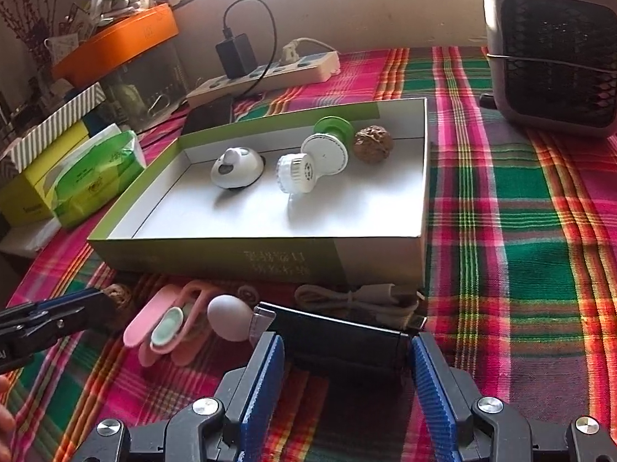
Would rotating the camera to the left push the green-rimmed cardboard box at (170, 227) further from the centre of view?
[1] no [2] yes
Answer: [1]
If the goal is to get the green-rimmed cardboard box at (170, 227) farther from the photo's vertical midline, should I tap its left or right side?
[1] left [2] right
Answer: [2]
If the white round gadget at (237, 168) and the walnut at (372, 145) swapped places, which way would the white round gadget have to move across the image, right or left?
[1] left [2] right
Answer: [2]
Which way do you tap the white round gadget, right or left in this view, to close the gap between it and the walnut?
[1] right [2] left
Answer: [1]
